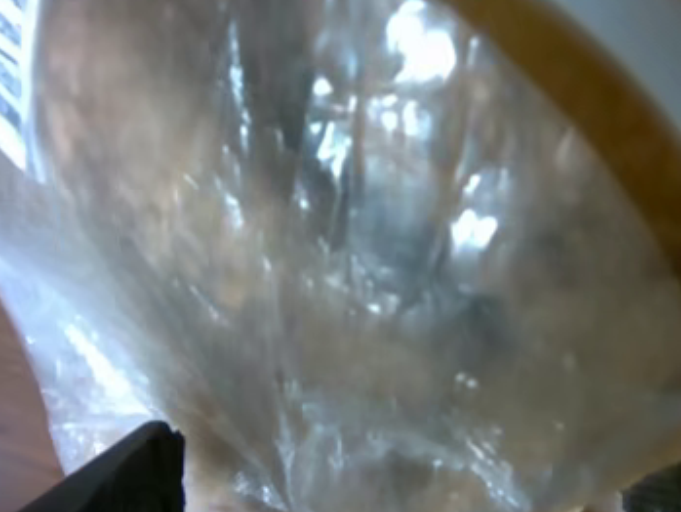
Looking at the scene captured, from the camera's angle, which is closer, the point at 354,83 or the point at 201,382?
the point at 354,83

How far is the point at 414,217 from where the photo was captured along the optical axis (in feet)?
0.297

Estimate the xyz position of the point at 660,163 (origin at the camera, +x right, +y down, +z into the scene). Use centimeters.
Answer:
(3.8, -1.1, 7.0)

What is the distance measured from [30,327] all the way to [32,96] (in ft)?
0.236

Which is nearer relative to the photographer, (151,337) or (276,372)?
(276,372)

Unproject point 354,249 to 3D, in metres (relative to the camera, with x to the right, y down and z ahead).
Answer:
(0.002, -0.001, 0.100)

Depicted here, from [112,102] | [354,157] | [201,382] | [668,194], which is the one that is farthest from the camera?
[201,382]

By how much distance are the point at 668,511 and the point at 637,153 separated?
1.79 inches

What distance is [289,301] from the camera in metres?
0.114

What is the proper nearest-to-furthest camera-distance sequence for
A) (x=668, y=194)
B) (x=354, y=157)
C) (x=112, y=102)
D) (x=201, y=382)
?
(x=668, y=194), (x=354, y=157), (x=112, y=102), (x=201, y=382)

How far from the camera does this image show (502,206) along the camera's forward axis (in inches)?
3.27

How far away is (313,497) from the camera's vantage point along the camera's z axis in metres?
0.136

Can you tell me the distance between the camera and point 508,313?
90mm

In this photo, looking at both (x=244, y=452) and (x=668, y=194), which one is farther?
(x=244, y=452)

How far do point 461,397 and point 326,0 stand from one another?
6.3 centimetres

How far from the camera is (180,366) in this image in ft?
0.471

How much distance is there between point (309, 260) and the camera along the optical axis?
107mm

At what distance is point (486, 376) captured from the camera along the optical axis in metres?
0.097

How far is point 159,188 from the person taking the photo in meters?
0.122

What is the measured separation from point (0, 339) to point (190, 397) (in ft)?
0.334

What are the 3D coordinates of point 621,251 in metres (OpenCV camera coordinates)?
(0.036, -0.001, 0.078)
